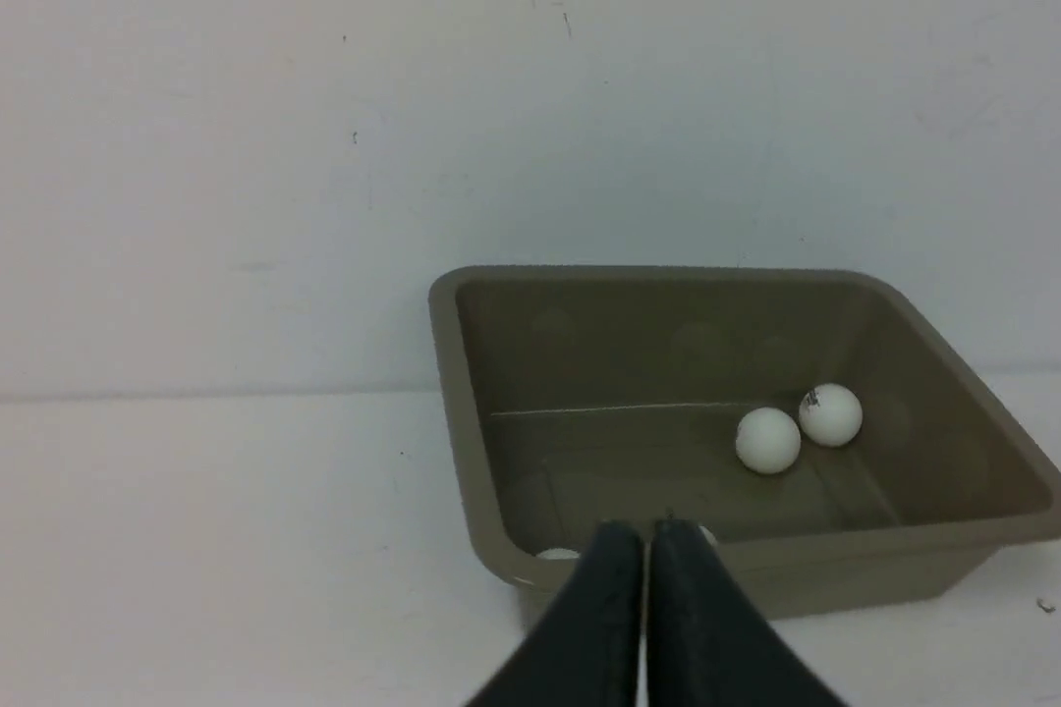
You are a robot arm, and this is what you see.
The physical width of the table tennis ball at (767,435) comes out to 4.0 centimetres.
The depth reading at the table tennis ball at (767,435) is 54.8 centimetres.
